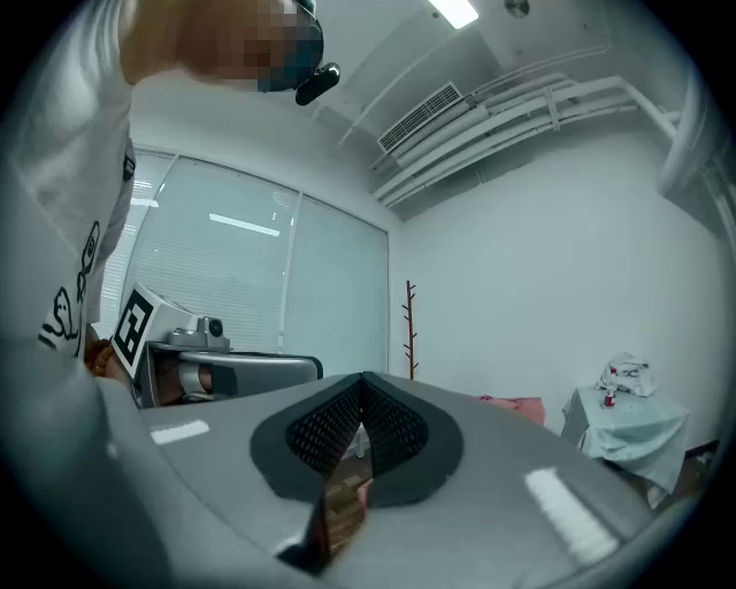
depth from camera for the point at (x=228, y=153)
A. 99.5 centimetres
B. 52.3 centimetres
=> A. 99.5 centimetres
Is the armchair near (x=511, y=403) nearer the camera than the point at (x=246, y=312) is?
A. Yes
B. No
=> A. Yes
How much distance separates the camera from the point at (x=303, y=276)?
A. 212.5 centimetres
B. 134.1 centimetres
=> B. 134.1 centimetres
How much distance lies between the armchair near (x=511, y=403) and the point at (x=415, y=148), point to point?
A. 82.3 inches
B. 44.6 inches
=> A. 82.3 inches
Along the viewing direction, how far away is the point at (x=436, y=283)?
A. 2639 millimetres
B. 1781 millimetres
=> B. 1781 millimetres
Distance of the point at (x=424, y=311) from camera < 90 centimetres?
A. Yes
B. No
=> B. No
